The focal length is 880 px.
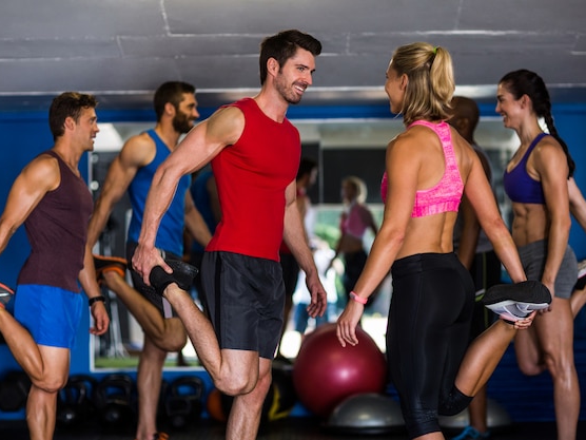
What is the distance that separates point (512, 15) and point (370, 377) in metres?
2.37

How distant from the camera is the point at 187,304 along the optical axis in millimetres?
3308

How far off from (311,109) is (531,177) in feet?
8.06

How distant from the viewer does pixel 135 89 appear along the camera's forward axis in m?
5.62

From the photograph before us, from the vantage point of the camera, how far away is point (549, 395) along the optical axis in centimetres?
583

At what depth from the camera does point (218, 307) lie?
342 centimetres

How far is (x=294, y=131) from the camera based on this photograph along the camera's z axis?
3611 mm

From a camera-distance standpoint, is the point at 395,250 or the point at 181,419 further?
the point at 181,419

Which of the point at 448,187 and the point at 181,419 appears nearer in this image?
the point at 448,187

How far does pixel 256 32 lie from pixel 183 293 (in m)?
2.26

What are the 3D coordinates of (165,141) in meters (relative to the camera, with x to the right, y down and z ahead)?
(-0.72, -0.44, 5.00)

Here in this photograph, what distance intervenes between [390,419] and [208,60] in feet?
7.94

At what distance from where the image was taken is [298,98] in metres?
3.53

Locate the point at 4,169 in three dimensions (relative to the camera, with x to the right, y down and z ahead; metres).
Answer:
(-2.08, -0.36, 6.36)

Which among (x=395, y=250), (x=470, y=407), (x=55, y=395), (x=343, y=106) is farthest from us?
(x=343, y=106)

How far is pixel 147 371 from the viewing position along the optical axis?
4.97m

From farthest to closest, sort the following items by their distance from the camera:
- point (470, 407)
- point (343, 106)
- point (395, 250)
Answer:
point (343, 106) → point (470, 407) → point (395, 250)

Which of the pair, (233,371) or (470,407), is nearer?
(233,371)

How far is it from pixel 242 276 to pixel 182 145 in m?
0.56

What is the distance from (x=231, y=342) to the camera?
3.39 metres

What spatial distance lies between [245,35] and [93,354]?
261 cm

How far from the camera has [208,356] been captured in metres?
3.35

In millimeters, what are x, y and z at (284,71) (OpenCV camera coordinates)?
(-35, -588, 3483)
